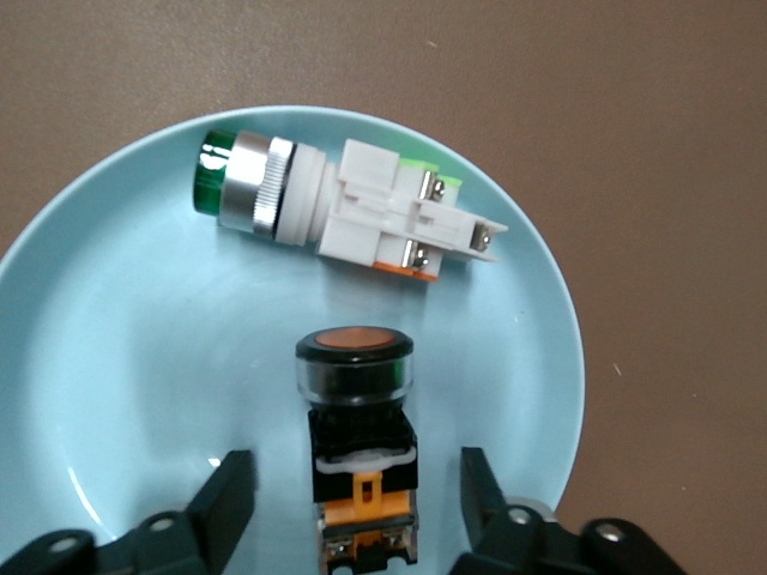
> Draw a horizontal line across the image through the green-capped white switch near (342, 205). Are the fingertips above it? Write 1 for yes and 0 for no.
0
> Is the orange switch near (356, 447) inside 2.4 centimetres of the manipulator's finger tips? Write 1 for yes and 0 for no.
0
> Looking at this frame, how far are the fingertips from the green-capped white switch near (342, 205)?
~3.8 inches
